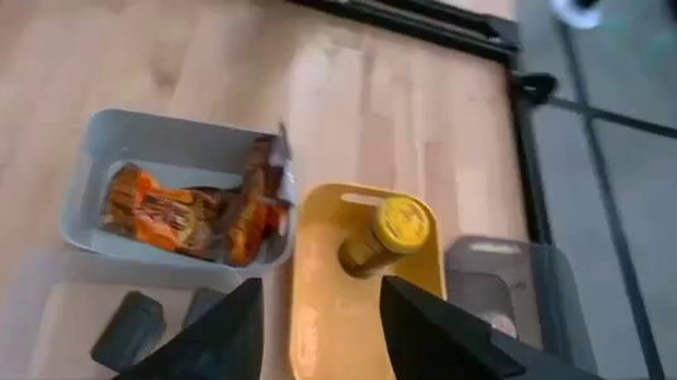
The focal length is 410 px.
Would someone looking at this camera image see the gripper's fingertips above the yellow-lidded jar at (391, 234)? No.
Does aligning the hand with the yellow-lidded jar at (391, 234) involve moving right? Yes.
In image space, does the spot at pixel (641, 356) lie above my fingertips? No.
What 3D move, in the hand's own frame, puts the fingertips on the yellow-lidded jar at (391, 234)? Right: 3.3 in / down: 3.0 in / forward: 9.4 in.
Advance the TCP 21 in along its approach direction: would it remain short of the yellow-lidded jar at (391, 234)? No.
